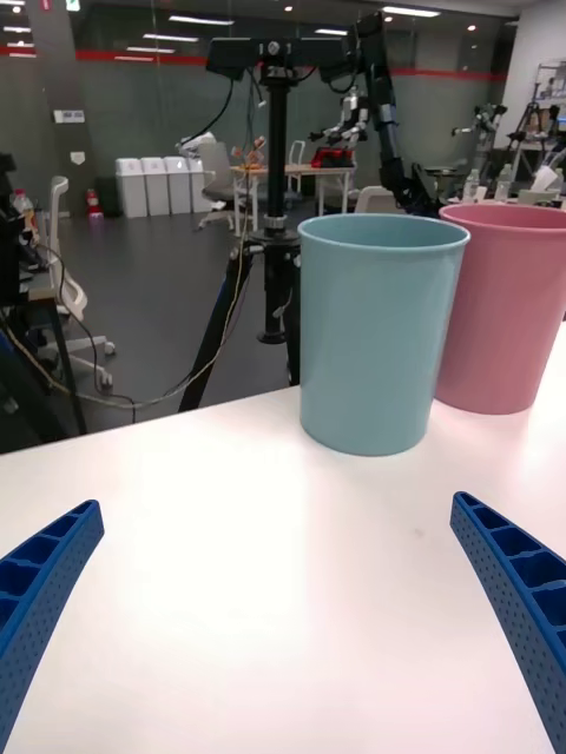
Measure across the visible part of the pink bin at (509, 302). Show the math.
Real span ≈ 26.6 cm
Opposite edges: (499, 414), (504, 205)
Span in the image = √((504 - 499)² + (414 - 205)²) = 209 px
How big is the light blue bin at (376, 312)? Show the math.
Real span ≈ 26.5 cm
Opposite edges: (384, 215), (384, 454)
Span in the image = 454 - 215 = 239 px
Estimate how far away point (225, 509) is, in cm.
42.4
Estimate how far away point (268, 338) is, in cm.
96.9
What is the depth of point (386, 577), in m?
0.358
